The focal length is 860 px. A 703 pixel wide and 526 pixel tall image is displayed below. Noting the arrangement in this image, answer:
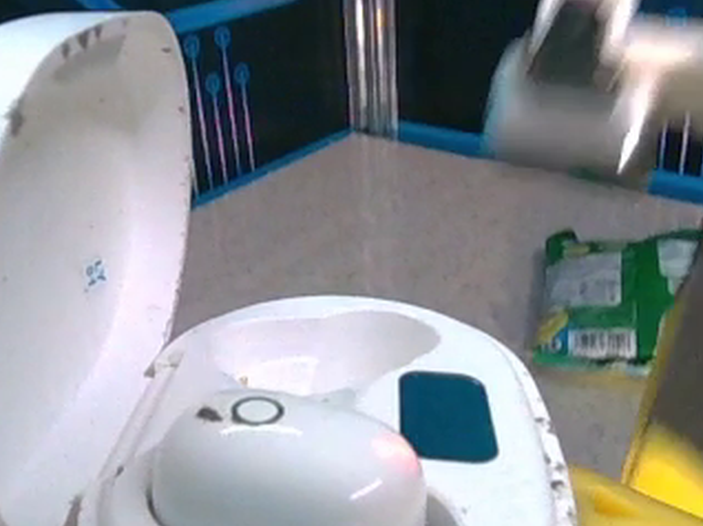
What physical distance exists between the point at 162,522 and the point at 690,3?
736mm

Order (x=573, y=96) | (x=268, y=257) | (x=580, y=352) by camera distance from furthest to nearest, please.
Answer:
(x=268, y=257)
(x=580, y=352)
(x=573, y=96)

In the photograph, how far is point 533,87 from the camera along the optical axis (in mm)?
201

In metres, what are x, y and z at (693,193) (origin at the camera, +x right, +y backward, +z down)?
(0.284, -0.723, -0.059)

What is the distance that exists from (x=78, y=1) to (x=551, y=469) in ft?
2.098

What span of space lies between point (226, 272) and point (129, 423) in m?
0.555

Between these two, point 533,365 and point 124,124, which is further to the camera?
point 533,365

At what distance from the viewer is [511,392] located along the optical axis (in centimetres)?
8.1

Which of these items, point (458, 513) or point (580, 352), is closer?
point (458, 513)

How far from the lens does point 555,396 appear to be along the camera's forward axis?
0.476 m

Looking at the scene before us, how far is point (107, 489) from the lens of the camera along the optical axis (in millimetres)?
66

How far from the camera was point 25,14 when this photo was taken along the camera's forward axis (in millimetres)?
604

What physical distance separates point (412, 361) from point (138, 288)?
1.14 inches

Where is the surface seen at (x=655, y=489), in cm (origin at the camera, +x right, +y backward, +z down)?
(5.7, -16.7, 4.2)

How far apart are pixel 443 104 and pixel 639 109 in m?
0.708

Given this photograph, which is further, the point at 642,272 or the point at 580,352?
the point at 642,272

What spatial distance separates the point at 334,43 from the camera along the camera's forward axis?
879 millimetres

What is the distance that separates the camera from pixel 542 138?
205 millimetres

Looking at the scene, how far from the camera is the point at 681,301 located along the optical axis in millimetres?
168

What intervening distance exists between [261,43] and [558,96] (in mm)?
637

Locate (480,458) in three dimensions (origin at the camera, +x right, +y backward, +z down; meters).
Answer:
(0.010, -0.071, 0.016)

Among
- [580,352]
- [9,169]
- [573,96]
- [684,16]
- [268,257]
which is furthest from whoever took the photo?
[684,16]

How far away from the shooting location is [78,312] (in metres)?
0.074
